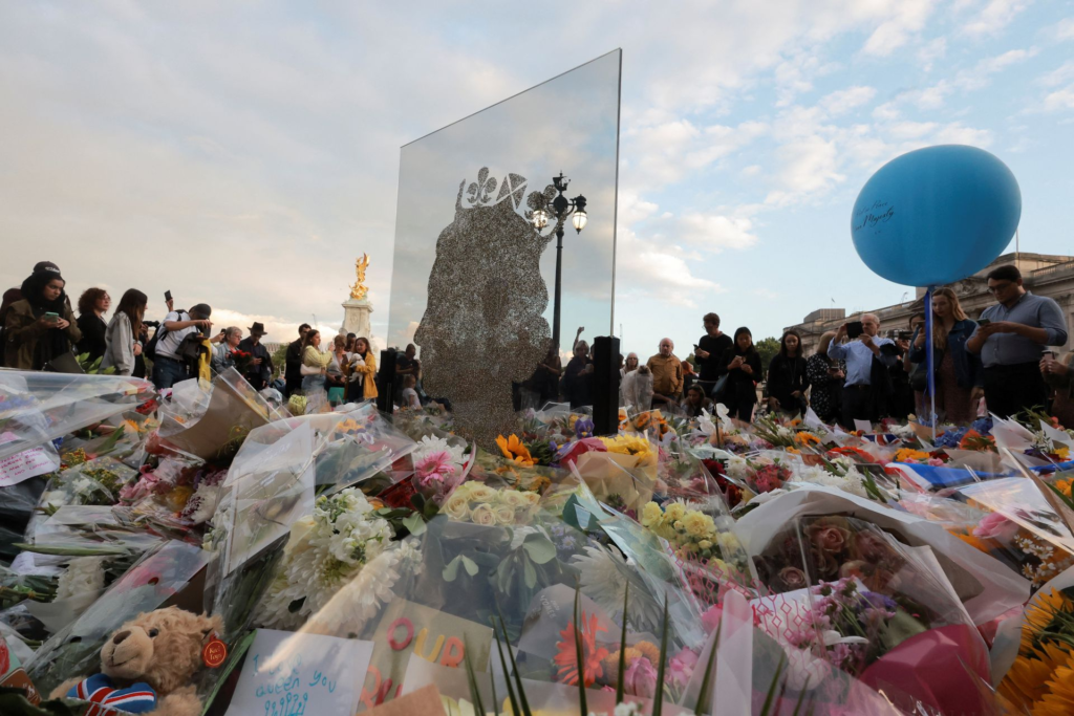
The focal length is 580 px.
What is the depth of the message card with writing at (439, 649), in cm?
79.2
